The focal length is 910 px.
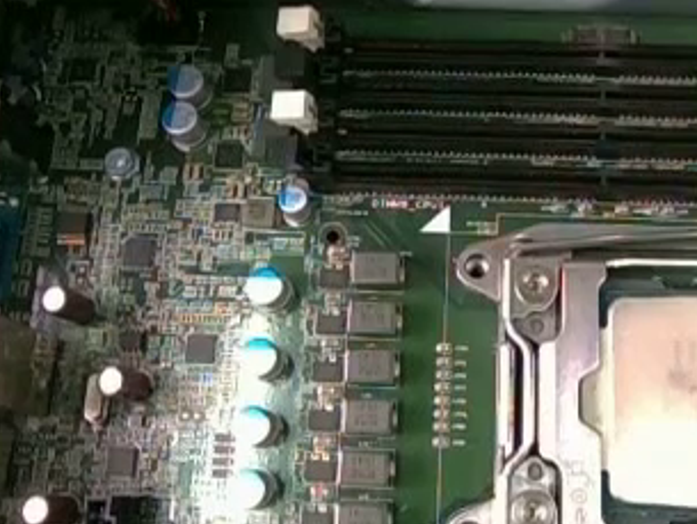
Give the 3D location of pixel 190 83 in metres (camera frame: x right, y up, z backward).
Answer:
(-0.035, 0.040, -0.208)

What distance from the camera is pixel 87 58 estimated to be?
222 mm

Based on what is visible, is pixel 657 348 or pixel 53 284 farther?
pixel 53 284

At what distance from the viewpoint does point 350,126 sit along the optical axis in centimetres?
20.4

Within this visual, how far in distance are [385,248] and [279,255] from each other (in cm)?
2.3

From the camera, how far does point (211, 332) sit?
0.663 feet

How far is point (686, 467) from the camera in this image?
0.17 metres

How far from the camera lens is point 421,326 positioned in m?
0.20

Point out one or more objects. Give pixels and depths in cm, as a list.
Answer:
- cpu cover (540,385): 18.4 cm

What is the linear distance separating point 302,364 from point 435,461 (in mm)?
35

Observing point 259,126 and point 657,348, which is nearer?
point 657,348

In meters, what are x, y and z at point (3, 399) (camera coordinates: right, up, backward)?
(-0.065, -0.026, -0.184)

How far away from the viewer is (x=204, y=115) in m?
0.21

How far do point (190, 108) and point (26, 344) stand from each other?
0.06 m

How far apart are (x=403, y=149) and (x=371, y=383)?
5.3 centimetres

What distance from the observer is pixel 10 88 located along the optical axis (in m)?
0.21

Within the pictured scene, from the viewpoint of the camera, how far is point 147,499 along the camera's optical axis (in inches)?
7.70
